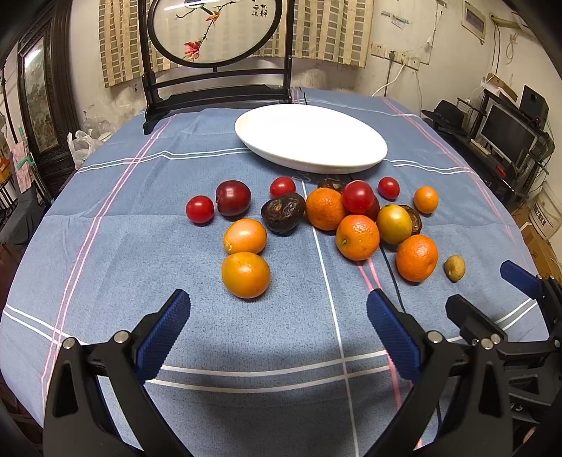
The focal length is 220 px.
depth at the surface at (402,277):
18.8 centimetres
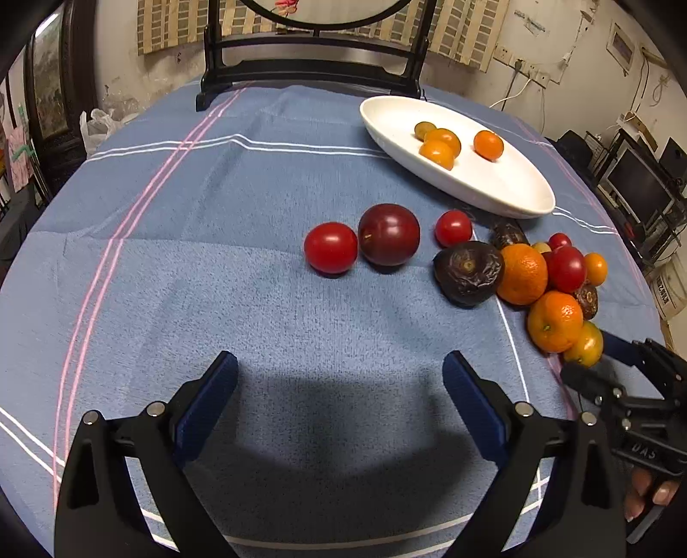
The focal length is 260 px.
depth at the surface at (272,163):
21.7 centimetres
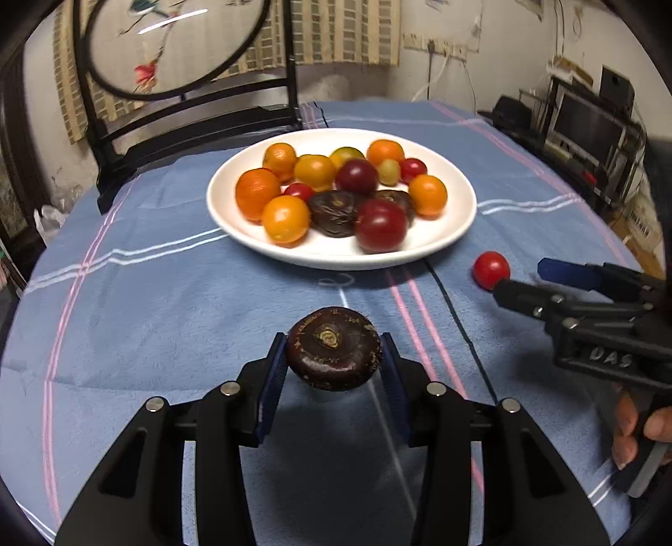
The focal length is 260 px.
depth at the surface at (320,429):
12.0 centimetres
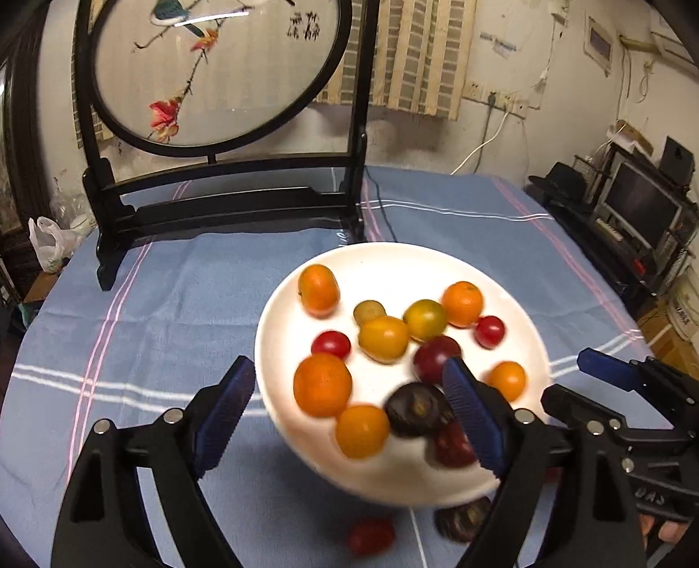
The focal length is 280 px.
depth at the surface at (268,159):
28.3 centimetres
